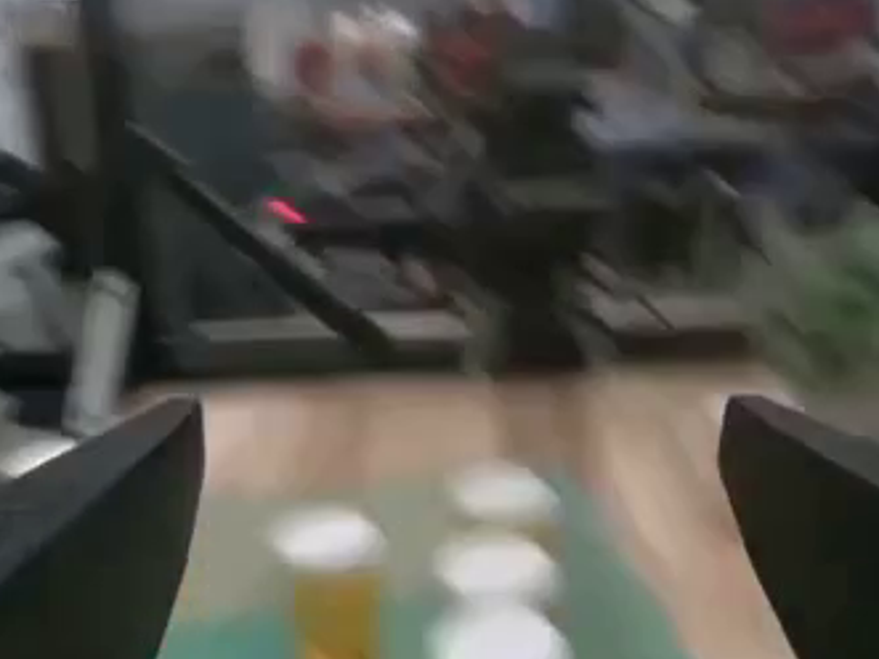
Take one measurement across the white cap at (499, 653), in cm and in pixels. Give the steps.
Real span ≈ 4.6 cm
Edge pixels: (431, 653), (569, 653)
Apparent span = 569 - 431 = 138 px
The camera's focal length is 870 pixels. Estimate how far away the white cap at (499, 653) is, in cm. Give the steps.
Depth = focal length * real span / apparent span = 870 * 4.6 / 138 = 29.0 cm
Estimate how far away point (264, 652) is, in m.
0.408
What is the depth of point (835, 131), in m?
3.659
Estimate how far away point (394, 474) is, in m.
0.584
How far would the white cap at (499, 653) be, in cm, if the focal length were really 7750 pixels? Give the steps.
Depth = focal length * real span / apparent span = 7750 * 4.6 / 138 = 258.3 cm
